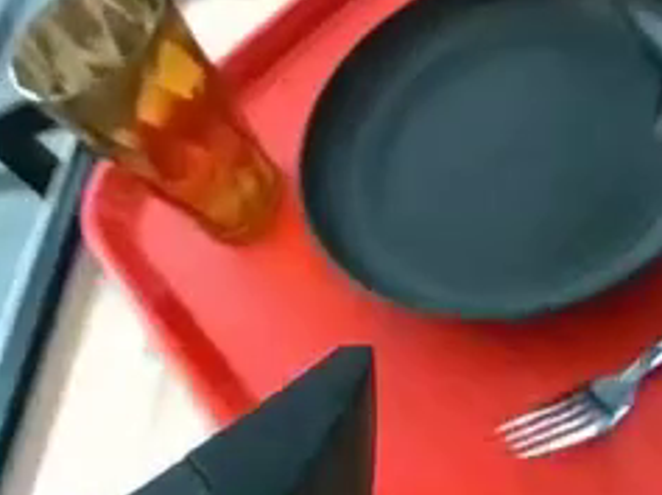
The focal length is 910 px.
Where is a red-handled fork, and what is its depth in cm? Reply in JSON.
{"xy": [587, 409], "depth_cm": 44.0}
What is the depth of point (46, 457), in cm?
52.9
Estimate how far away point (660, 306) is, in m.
0.46
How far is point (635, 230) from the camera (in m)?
0.47
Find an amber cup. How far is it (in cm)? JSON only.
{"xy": [115, 74], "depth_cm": 44.0}
